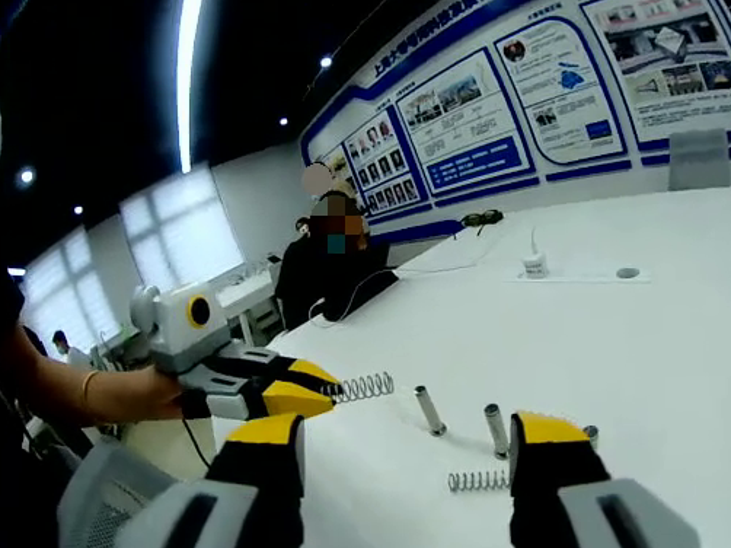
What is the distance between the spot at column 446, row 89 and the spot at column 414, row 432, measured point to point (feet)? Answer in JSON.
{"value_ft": 8.8}
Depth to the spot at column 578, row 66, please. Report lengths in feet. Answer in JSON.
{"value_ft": 4.2}
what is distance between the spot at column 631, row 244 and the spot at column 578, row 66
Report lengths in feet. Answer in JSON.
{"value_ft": 5.8}
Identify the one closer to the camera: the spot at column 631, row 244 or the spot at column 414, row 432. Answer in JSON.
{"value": "spot at column 414, row 432"}
